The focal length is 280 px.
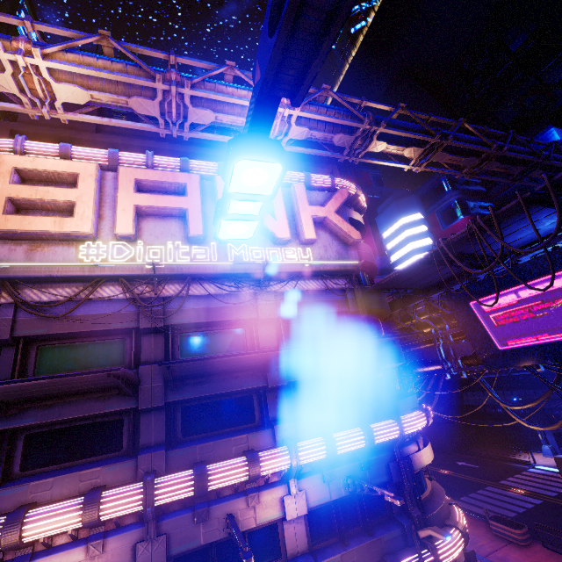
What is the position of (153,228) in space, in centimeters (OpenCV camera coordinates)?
(-548, -224, 1205)

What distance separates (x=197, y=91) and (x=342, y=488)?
1762cm

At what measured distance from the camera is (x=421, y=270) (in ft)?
44.0

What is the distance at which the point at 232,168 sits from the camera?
124 centimetres

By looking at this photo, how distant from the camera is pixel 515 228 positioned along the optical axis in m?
10.5

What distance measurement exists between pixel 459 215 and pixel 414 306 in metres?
34.5

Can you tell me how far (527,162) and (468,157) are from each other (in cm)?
658

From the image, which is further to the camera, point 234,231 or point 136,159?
point 136,159

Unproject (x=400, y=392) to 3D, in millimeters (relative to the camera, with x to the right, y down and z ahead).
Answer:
(6465, 5991, 15156)

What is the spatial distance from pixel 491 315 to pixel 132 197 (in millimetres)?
17269

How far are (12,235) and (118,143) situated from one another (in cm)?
869

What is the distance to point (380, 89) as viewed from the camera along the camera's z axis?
213ft

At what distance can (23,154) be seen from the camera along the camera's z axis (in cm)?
1180

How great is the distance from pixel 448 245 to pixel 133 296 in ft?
41.7

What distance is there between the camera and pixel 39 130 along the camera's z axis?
579 inches

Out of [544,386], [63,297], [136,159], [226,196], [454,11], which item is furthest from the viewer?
[454,11]

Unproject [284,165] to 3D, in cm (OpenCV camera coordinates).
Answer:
(1, -52, 127)

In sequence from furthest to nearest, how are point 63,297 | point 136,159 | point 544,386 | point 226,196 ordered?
point 544,386, point 136,159, point 63,297, point 226,196

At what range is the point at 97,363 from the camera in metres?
11.1

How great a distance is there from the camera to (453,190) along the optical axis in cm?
4562

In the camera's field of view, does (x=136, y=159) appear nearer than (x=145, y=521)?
No

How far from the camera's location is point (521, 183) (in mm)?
22625

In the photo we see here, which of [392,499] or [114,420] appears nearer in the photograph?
[392,499]
